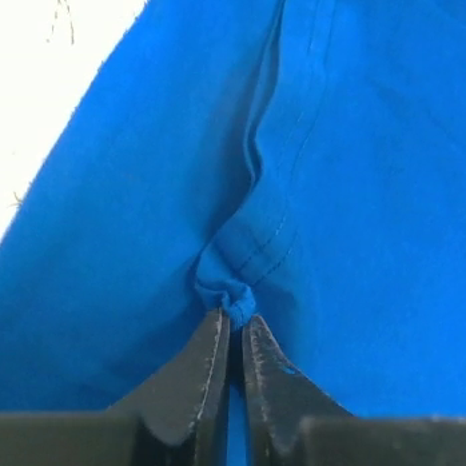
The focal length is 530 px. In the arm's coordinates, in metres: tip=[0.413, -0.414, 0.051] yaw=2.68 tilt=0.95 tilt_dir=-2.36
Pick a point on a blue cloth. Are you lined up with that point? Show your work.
Blue cloth: pixel (367, 142)
Spot straight below the gripper: (225, 321)
Gap right in the image: about 0.052 m
Gap up in the image: about 0.058 m
Image right, in the arm's axes = (cos(yaw), sin(yaw)) = (cos(2.68), sin(2.68)) = (-0.895, 0.445)
Image up, in the arm's axes = (-sin(yaw), cos(yaw)) = (-0.445, -0.895)
Move = gap right * image right + gap up * image up = 0.052 * (-0.895, 0.445) + 0.058 * (-0.445, -0.895) = (-0.072, -0.029) m
Goal = tip + move = (0.413, -0.414) + (-0.072, -0.029) = (0.341, -0.443) m
Length of the move = sqrt((-0.072)^2 + (-0.029)^2) = 0.078 m
Lined up (within 0.02 m)? 0.078 >= 0.02, so no
